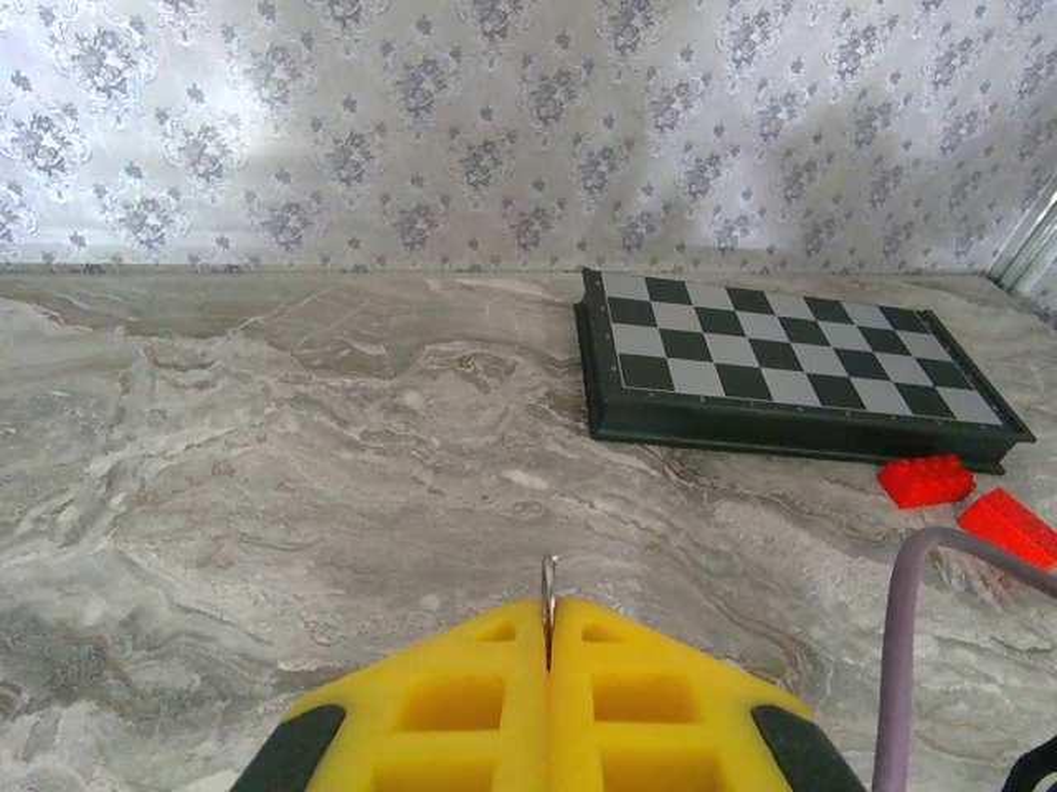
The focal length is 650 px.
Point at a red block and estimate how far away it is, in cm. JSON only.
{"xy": [933, 479], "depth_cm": 49.0}
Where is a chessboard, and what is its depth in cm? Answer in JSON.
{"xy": [691, 363], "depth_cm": 51.6}
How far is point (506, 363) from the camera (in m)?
0.55
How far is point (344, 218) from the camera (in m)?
0.60
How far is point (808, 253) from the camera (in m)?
0.77
